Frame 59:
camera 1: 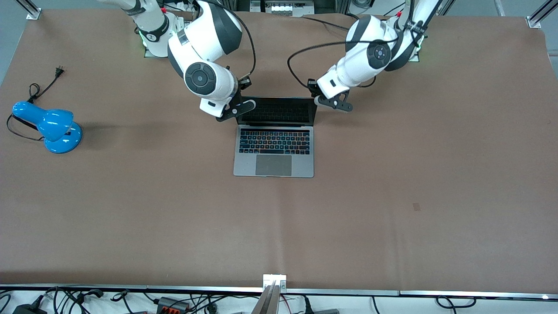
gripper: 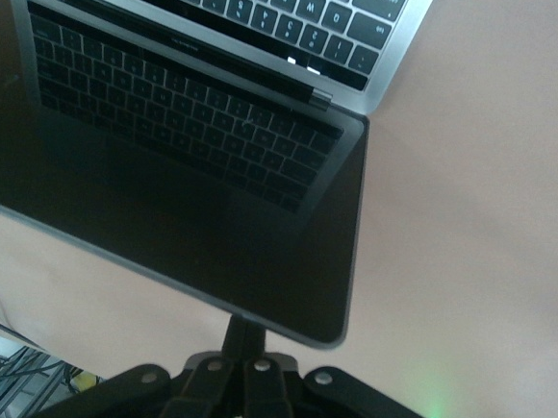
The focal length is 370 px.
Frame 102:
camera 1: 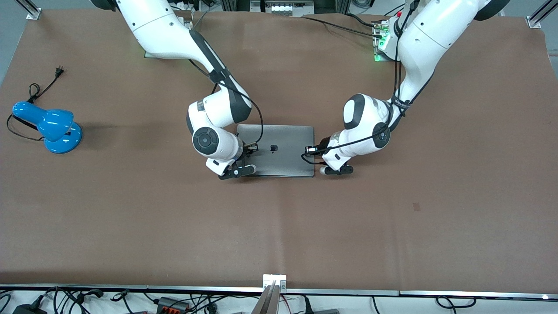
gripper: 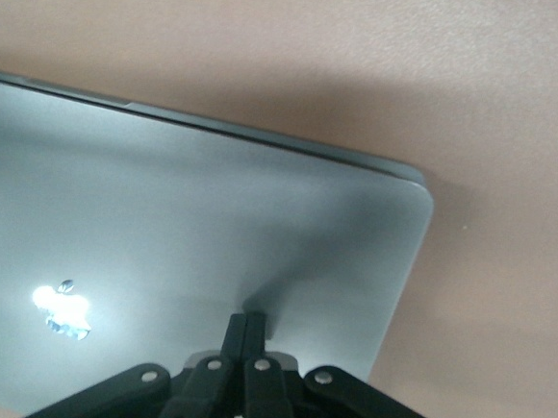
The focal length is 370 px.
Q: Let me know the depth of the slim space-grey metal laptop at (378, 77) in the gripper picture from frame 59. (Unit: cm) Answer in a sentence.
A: The slim space-grey metal laptop at (378, 77) in the gripper picture from frame 59 has a depth from the camera of 26.2 centimeters.
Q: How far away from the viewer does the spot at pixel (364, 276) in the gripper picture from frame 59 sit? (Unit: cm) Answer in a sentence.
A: Looking through the camera, the spot at pixel (364, 276) in the gripper picture from frame 59 is about 37.3 centimeters away.
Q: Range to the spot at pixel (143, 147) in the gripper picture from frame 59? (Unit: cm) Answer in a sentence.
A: The camera is separated from the spot at pixel (143, 147) in the gripper picture from frame 59 by 17.3 centimeters.
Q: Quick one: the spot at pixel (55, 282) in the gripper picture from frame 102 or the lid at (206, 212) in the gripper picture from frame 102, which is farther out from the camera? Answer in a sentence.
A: Of the pair the lid at (206, 212) in the gripper picture from frame 102 and the spot at pixel (55, 282) in the gripper picture from frame 102, the one farther out is the spot at pixel (55, 282) in the gripper picture from frame 102.
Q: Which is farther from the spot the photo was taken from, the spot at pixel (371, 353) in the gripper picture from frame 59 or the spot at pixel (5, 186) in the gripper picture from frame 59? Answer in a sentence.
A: Of the spot at pixel (371, 353) in the gripper picture from frame 59 and the spot at pixel (5, 186) in the gripper picture from frame 59, the more distant from the viewpoint is the spot at pixel (371, 353) in the gripper picture from frame 59.
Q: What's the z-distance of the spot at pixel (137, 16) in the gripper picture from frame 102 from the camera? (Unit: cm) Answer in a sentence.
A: Measured from the camera, the spot at pixel (137, 16) in the gripper picture from frame 102 is 14.5 centimeters away.
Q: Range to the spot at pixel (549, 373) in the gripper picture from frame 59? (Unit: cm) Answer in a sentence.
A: Looking through the camera, the spot at pixel (549, 373) in the gripper picture from frame 59 is about 39.1 centimeters away.
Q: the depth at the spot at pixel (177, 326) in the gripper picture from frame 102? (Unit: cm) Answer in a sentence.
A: Seen from the camera, the spot at pixel (177, 326) in the gripper picture from frame 102 lies at a depth of 17.8 centimeters.
